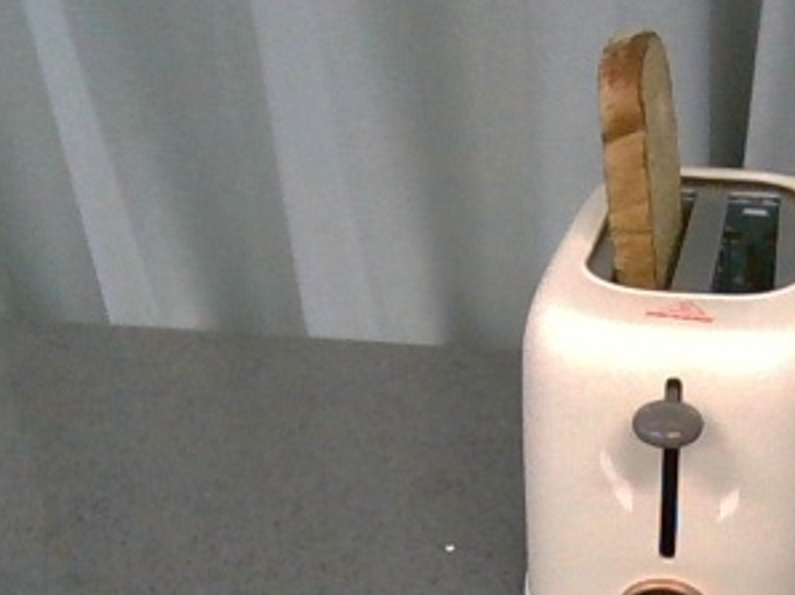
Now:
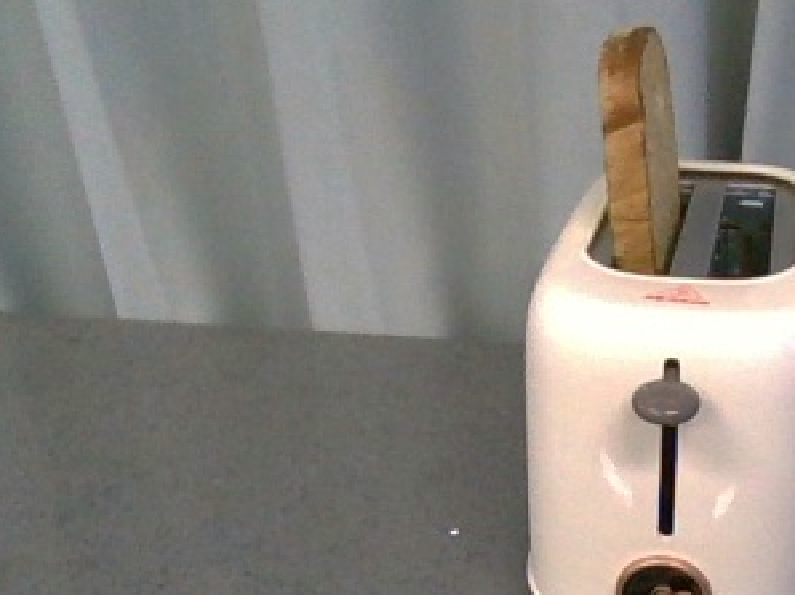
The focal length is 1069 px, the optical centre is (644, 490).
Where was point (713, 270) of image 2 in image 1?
[716, 283]
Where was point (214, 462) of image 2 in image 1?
[206, 475]
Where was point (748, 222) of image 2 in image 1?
[752, 231]
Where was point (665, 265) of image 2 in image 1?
[667, 278]
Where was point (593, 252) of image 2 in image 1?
[593, 264]
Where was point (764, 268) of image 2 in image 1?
[768, 281]
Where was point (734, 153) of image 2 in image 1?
[737, 159]
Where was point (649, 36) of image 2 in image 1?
[651, 41]
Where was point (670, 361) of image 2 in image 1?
[672, 381]
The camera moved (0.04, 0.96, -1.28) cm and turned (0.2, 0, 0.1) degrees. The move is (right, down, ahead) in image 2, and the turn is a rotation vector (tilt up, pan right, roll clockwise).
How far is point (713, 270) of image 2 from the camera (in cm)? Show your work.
Same point in image 1: (716, 283)
Lens distortion: small
Corrected for the turn = (716, 283) rotated by (-0.2, 0, -0.1) degrees = (716, 287)
Shift in y = 287 − 270 = 17 px
Pixels from centre = 287 − 490 = -203 px
Depth = (focal length × move down − pixels from centre × move ahead) / shift = (1069 × 0.96 − (-203) × (-1.28)) / 17 = (1026.24 − 259.84) / 17 = 766.4 / 17 = 45.1 cm
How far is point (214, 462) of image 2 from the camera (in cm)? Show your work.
Same point in image 1: (206, 475)
Lens distortion: small
Corrected for the turn = (206, 475) rotated by (-0.2, 0, -0.1) degrees = (206, 479)
Shift in y = 479 − 462 = 17 px
Pixels from centre = 479 − 490 = -11 px
Depth = (focal length × move down − pixels from centre × move ahead) / shift = (1069 × 0.96 − (-11) × (-1.28)) / 17 = (1026.24 − 14.08) / 17 = 1012.16 / 17 = 59.5 cm
